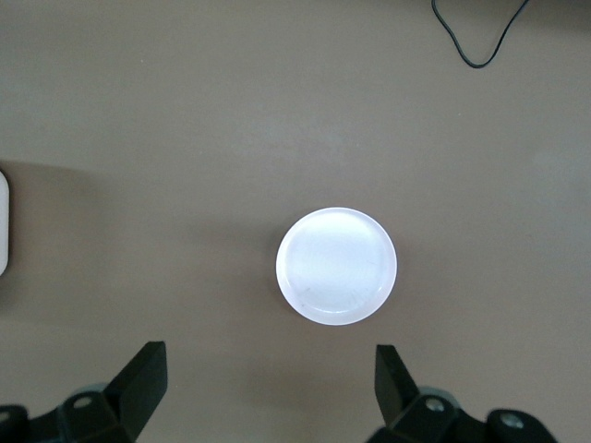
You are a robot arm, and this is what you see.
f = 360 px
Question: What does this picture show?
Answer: It shows a robot gripper's view of a white, disc-shaped item on a bare greyish-brown surface.

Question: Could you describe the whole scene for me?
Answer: A round white object, like a plate or lid, sits on a plain greyish-brown surface. Two black gripper fingers reach in from the bottom, and a thin dark cord loops down at the top right. Part of another white object shows at the left edge.

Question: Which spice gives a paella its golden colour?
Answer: Saffron

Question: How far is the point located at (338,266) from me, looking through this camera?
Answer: 56.4cm.

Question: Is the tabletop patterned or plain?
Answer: Plain, with a slight sheen

